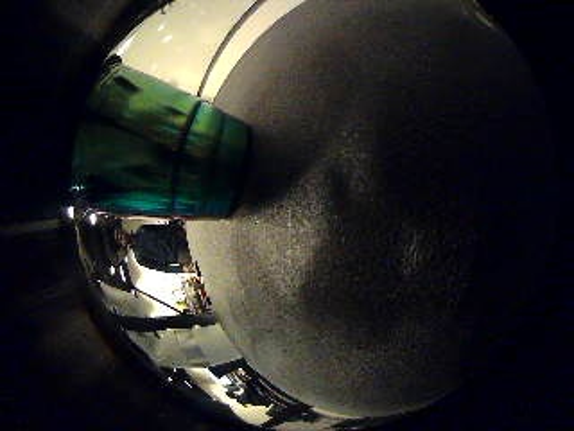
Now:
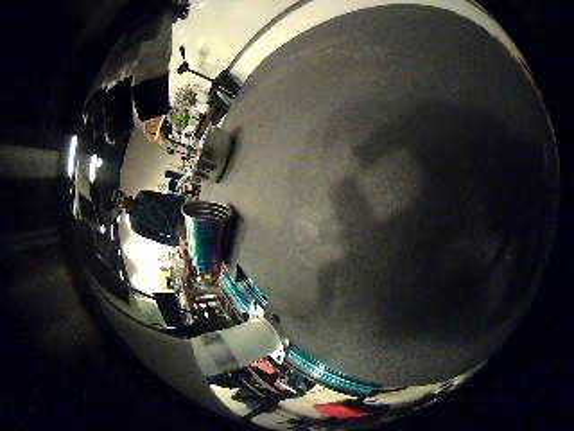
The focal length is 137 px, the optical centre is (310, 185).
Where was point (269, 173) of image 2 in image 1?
hidden
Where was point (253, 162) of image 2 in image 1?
hidden
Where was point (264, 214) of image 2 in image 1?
hidden
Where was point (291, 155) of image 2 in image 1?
hidden
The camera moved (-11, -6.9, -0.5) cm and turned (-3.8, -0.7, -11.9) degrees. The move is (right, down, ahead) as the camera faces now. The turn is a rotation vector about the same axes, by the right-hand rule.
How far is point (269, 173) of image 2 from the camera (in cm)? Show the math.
Same point in image 1: hidden, so can't triangulate
Estimated depth ≈ 20.2 cm
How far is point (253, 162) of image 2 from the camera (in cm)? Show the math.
Same point in image 1: hidden, so can't triangulate
Estimated depth ≈ 24.4 cm
